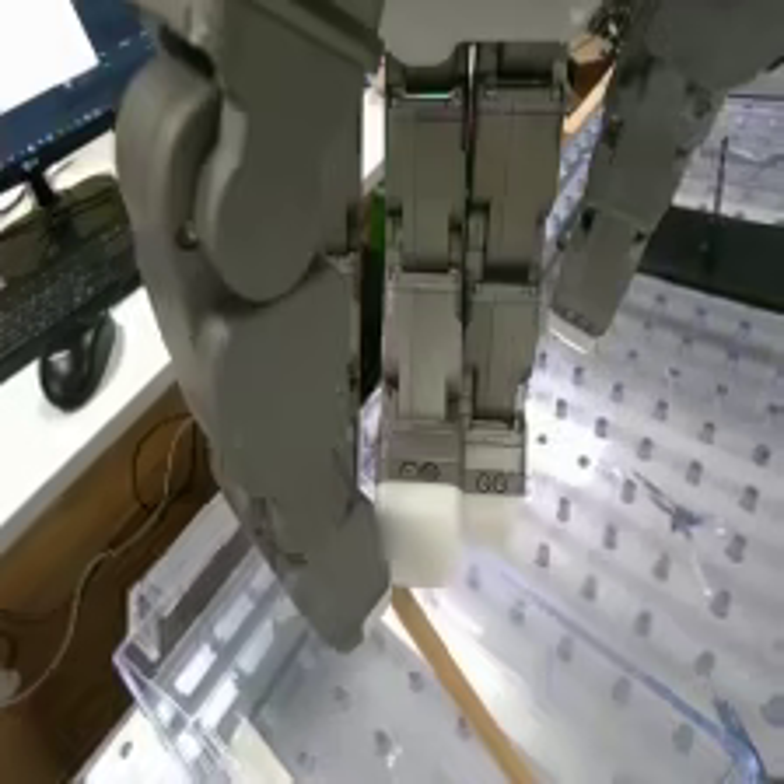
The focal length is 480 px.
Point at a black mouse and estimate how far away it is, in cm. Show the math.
Pixel: (71, 369)
Edges: (60, 338), (99, 378)
Span in the image = sqrt((99 - 60)**2 + (378 - 338)**2) = 56 px
True span ~ 6.0 cm
Distance from the camera = focal length * true span / span in the image = 480 * 6.0 / 56 = 51.4 cm
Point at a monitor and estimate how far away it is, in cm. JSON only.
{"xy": [68, 68], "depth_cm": 68.3}
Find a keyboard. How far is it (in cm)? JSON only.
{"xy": [92, 274], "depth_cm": 61.8}
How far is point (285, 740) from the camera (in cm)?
22.0
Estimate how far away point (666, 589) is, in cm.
22.5
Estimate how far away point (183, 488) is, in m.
1.419
